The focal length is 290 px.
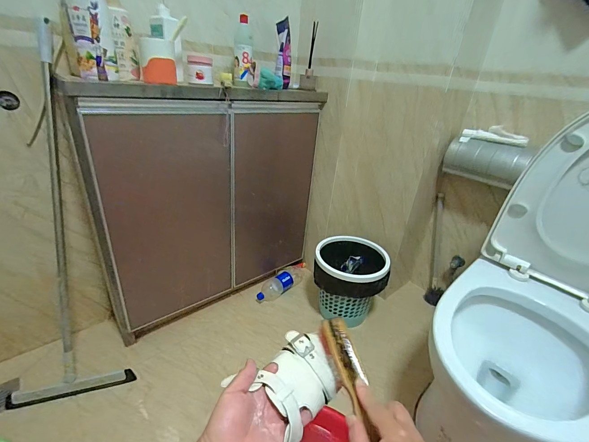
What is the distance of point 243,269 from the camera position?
124.7 centimetres

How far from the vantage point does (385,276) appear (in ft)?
3.252

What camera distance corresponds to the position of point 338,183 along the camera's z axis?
1140 millimetres

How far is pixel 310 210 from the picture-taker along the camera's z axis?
1254 millimetres

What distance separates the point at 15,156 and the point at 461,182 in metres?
1.367

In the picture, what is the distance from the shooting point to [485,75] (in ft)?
3.071

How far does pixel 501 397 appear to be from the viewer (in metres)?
0.732

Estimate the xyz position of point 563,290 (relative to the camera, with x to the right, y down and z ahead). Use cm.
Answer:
(68.8, 17.7, 73.3)

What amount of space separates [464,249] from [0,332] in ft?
5.163

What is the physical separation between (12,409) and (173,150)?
796mm

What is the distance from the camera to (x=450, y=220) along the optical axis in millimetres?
1139

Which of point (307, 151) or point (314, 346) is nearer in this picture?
point (314, 346)

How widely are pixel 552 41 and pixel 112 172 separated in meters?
1.239

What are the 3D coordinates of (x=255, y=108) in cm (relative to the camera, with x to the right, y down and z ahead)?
(-12.6, -36.1, 92.3)

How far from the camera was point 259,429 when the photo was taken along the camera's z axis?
1.103 ft

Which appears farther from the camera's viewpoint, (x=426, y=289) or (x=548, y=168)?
(x=426, y=289)

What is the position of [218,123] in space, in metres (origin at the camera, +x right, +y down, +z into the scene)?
(-0.235, -0.298, 0.882)

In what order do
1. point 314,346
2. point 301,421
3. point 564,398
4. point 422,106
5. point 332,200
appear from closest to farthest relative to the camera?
1. point 301,421
2. point 314,346
3. point 564,398
4. point 422,106
5. point 332,200

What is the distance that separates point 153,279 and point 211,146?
0.465 meters

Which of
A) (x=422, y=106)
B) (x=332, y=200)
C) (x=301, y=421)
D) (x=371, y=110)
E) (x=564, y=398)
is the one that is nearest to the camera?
(x=301, y=421)

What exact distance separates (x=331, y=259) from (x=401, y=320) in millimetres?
449

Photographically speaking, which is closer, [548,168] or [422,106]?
[548,168]

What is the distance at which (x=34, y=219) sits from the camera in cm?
79.7
